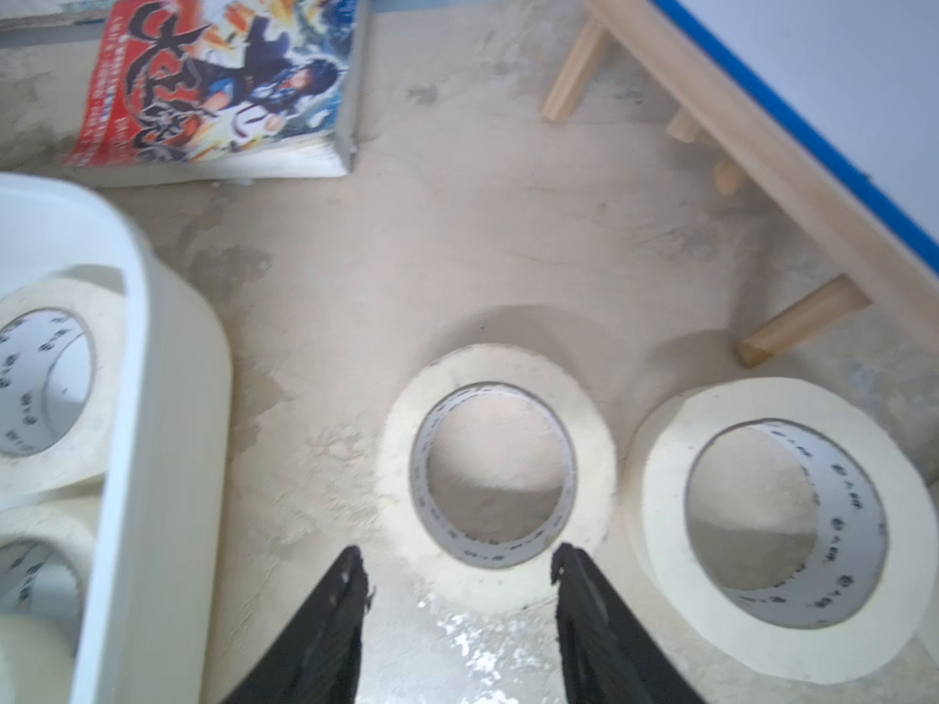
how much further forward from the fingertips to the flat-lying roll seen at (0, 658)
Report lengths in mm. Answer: around 28 mm
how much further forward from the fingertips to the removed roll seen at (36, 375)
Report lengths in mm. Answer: around 163 mm
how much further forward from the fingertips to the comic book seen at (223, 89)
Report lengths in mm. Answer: around 261 mm
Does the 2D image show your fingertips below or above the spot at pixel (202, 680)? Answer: above
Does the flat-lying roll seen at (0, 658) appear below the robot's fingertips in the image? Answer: yes
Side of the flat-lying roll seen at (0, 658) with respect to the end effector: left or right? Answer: left
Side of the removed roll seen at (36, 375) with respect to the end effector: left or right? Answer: left
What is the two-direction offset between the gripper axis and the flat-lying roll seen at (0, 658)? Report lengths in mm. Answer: left 189 mm and down 90 mm
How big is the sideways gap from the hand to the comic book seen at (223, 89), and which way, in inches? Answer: left 7 in
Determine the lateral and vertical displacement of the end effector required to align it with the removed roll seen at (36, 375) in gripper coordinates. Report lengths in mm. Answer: left 286 mm and down 45 mm
